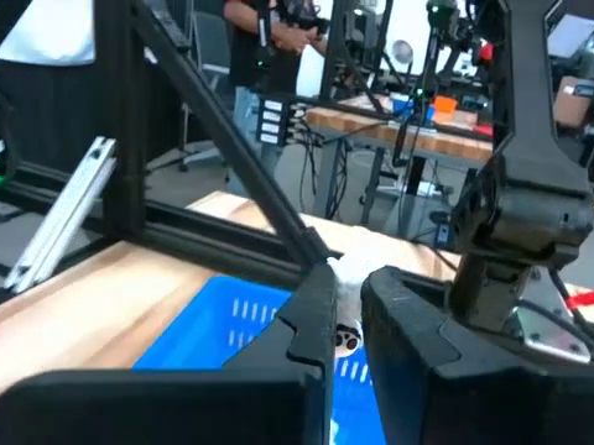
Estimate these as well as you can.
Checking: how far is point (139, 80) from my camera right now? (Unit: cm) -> Close to 36.7 cm.
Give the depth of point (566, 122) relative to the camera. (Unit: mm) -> Maybe 3144 mm.
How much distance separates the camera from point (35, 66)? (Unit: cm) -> Its depth is about 212.0 cm.
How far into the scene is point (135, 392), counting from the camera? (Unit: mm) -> That's 35 mm.
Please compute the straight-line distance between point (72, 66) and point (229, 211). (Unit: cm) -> About 223.1 cm.
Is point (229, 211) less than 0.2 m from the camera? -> No
